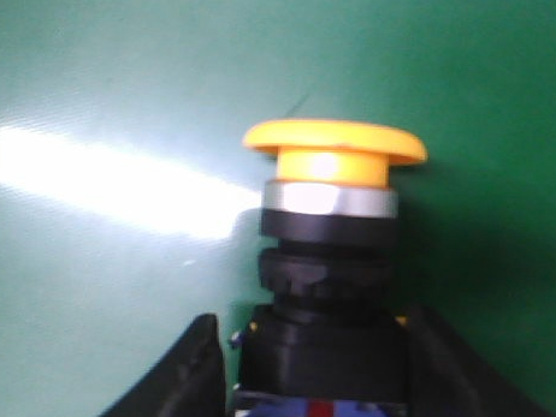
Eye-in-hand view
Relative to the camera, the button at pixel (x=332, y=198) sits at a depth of 11.1 centimeters.
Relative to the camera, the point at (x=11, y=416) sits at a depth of 14.8 centimeters.
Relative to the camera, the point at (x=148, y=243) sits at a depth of 14.7 centimeters.
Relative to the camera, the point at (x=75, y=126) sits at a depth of 14.9 centimeters.
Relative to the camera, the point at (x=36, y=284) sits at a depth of 14.8 centimeters.
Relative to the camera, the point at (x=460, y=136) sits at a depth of 14.3 centimeters.
